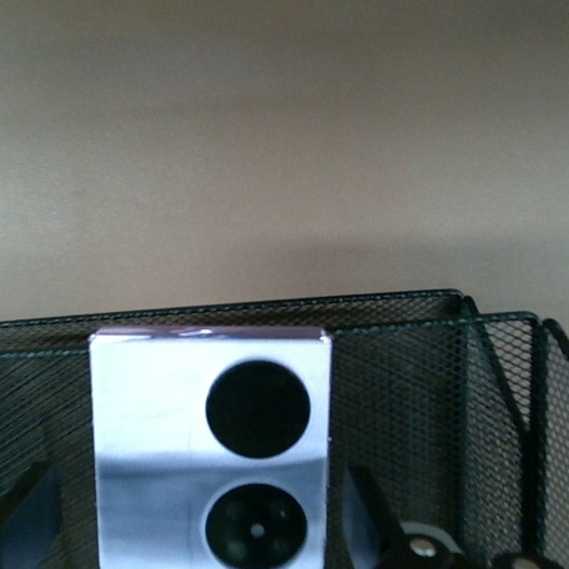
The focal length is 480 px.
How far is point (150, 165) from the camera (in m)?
0.224
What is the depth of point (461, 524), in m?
0.248
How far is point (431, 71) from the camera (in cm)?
21.8
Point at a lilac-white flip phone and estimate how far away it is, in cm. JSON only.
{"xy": [210, 456], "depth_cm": 14.7}
